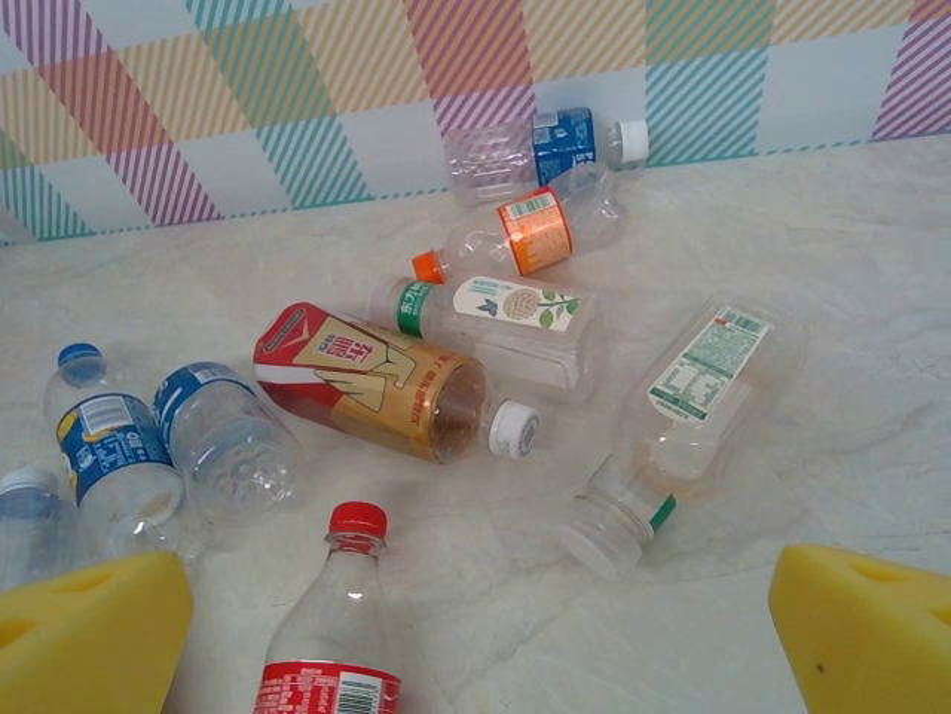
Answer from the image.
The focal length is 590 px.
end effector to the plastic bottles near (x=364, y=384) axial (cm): 22.4
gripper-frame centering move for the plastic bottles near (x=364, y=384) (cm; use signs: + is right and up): -6.2, -8.7
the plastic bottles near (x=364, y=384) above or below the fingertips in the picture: above
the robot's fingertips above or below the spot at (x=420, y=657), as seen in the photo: above
